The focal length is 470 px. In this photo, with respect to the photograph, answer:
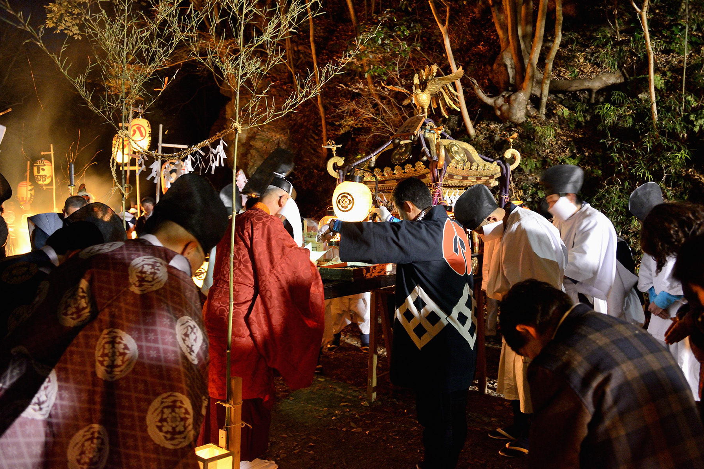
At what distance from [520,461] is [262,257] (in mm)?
2589

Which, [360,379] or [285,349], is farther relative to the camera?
[360,379]

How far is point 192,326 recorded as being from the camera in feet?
4.93

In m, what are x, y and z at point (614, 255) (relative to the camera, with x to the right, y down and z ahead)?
(2.27, 0.18, 4.08)

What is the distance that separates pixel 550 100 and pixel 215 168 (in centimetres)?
1095

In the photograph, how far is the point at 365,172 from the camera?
7.62m

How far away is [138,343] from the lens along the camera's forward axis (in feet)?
4.63

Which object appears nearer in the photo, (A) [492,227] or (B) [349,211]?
(A) [492,227]

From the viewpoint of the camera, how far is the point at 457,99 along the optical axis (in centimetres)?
902

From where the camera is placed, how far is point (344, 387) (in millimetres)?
5384

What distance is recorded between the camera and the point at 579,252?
397 cm

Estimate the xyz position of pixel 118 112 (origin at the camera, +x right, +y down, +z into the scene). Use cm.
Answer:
(-630, -330, 1271)

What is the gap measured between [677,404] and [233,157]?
2.12 meters

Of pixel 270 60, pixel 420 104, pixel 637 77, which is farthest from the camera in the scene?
pixel 637 77

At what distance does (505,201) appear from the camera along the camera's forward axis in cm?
711

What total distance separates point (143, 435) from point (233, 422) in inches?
45.8

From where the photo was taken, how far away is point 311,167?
1417 cm

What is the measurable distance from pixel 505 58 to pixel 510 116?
143 centimetres

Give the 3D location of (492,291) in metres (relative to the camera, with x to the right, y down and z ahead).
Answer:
(1.26, 0.51, 4.23)

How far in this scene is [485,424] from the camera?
444 cm

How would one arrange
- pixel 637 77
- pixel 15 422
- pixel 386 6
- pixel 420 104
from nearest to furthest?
pixel 15 422
pixel 420 104
pixel 637 77
pixel 386 6

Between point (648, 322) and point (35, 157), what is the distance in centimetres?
2047

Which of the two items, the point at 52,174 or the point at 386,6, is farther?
the point at 52,174
